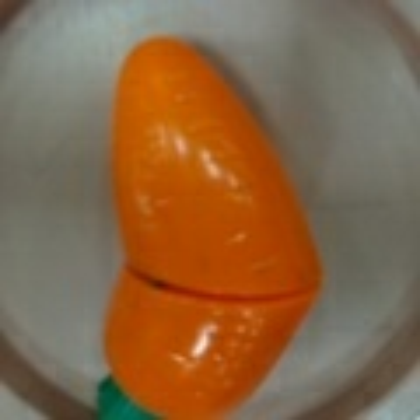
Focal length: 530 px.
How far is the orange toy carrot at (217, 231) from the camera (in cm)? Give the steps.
Real size ≈ 3.1 cm
Edge pixels: (125, 227), (310, 235)
Size in the image = √((310 − 125)² + (235 − 227)²) = 185 px
Distance from the camera = focal length × real size / size in the image = 530 × 3.1 / 185 = 8.9 cm
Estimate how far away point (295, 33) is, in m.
0.102
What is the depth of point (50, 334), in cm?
12.6
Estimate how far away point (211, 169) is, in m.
0.084
